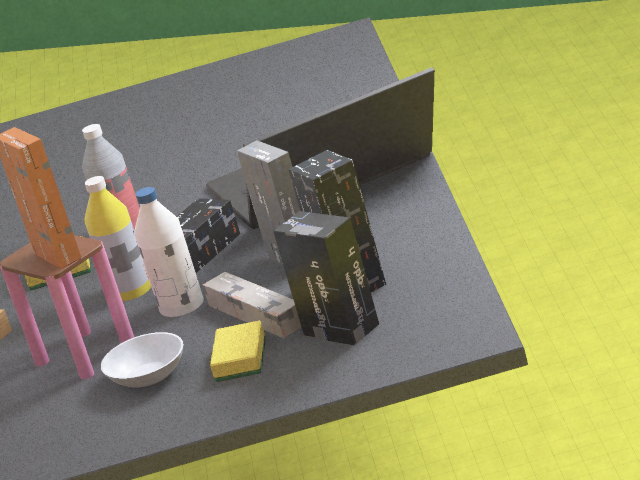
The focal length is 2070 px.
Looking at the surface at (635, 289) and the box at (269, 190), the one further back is the surface at (635, 289).
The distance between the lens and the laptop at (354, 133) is 3.27 m.
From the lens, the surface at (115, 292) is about 3.04 m away.
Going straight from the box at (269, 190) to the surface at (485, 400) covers 1.21 m.
